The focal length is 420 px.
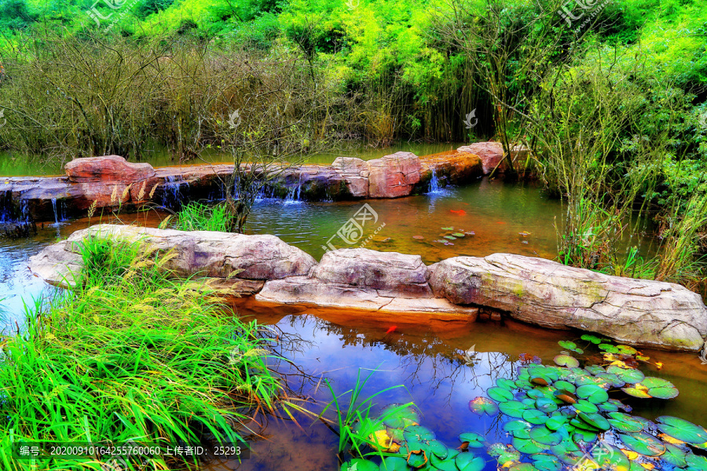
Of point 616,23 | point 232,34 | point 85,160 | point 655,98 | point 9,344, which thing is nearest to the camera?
point 9,344

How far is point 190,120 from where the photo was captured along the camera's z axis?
28.4 feet

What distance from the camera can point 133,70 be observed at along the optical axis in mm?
7309

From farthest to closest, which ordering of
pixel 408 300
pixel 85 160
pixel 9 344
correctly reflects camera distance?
pixel 85 160, pixel 408 300, pixel 9 344

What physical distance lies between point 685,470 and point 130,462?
2.53 m

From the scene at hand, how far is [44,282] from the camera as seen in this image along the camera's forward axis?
3689 millimetres

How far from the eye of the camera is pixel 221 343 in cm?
264

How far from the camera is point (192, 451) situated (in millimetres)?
2029

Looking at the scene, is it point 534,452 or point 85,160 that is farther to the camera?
point 85,160

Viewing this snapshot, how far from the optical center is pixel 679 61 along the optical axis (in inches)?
196

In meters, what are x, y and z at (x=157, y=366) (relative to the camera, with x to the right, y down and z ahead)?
(-1.02, 0.68, 2.21)

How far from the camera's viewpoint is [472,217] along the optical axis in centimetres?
620

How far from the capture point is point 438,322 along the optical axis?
3420 mm

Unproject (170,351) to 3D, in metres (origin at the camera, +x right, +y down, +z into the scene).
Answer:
(-1.01, 0.64, 2.35)

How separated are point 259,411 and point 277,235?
3.01 meters

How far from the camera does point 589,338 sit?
125 inches

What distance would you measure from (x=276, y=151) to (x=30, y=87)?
5721 mm

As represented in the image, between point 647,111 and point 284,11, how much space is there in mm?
13215

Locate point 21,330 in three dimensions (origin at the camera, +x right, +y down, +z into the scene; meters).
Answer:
(-2.06, 0.59, 2.62)

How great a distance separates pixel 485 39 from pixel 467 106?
4.38m

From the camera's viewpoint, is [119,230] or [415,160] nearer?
[119,230]

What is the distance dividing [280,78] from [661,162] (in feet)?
17.9

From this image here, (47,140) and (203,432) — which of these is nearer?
(203,432)
